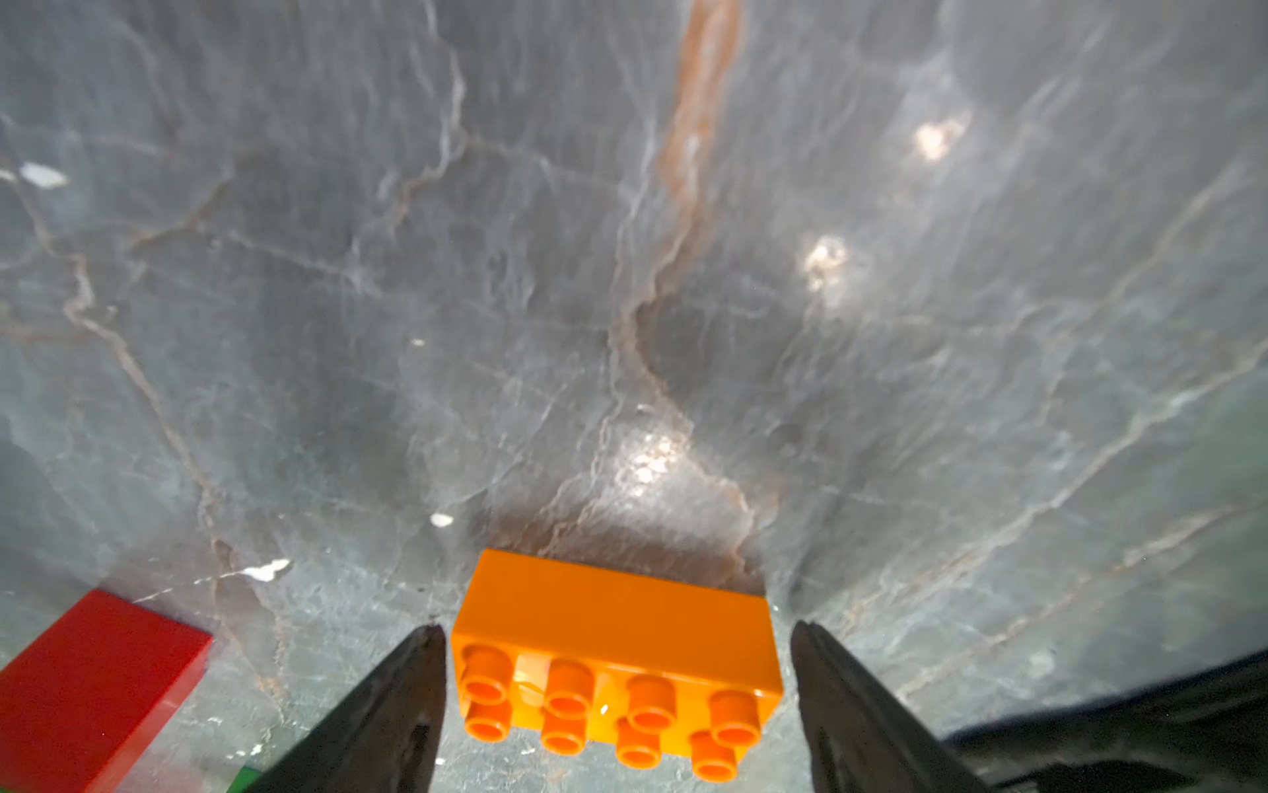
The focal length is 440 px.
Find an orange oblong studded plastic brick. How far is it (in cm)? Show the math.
Pixel: (631, 662)
Endpoints: (451, 638), (780, 698)
Apparent size = sqrt((780 - 451)^2 + (698 - 638)^2) = 334 px
Actual size: about 6.2 cm
Depth = focal length * actual size / apparent size = 440 * 6.2 / 334 = 8.2 cm
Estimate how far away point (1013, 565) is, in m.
0.09
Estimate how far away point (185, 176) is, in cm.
6.3
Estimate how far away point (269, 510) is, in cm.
9.9
